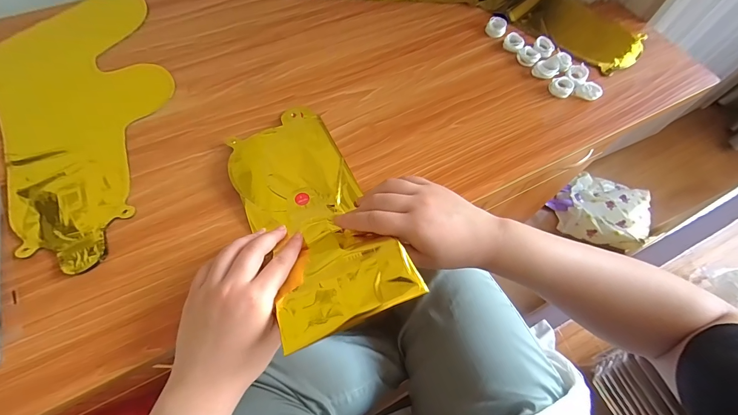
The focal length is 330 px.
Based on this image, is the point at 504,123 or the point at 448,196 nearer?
the point at 448,196

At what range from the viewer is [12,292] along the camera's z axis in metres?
0.306

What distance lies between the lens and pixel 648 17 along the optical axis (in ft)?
1.697

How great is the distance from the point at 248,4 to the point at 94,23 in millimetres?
213

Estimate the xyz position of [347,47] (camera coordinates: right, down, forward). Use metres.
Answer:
(-0.031, -0.231, 0.479)

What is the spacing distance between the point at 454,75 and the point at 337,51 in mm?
169

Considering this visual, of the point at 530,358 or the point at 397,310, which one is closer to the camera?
the point at 530,358

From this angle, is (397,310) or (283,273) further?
(397,310)

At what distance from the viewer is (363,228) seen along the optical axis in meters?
0.313

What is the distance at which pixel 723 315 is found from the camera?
297 millimetres

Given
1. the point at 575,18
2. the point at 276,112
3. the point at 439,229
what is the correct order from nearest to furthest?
the point at 439,229, the point at 276,112, the point at 575,18

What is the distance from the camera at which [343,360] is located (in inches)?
18.88

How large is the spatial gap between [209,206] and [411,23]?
39.3 cm

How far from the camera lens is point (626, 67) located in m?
0.469

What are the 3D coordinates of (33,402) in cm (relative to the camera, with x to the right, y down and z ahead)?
(-27.1, 15.8, 26.8)

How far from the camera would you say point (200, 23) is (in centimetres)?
48.2

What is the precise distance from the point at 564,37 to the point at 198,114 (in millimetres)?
587

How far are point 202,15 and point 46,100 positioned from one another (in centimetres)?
22.9

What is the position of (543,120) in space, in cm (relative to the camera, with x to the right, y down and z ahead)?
(22.6, -11.2, 43.1)

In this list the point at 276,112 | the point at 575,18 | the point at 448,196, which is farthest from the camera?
the point at 575,18

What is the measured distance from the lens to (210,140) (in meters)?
0.395

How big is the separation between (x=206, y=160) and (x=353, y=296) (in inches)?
9.49

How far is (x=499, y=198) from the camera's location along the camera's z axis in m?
0.551
